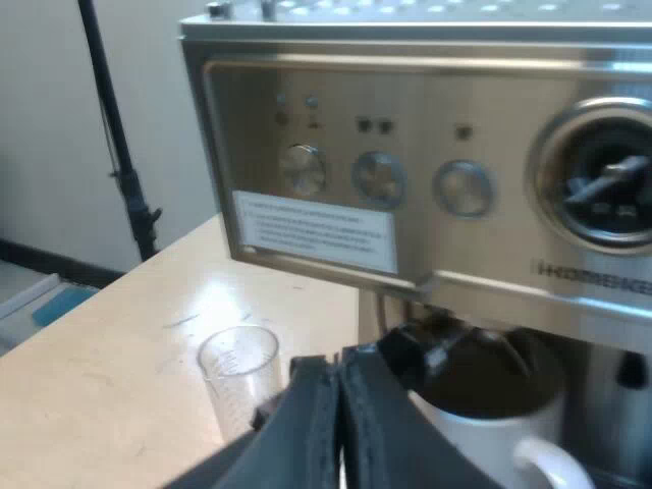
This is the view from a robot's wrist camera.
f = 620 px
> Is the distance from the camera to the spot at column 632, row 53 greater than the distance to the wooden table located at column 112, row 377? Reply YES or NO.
NO.
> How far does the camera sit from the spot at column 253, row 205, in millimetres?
256 mm.
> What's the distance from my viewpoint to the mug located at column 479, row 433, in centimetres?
29 cm.
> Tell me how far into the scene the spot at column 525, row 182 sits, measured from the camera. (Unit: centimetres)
19 cm.
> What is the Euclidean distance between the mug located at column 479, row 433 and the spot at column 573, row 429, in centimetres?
10 cm.
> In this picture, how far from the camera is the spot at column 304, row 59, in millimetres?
211 mm.
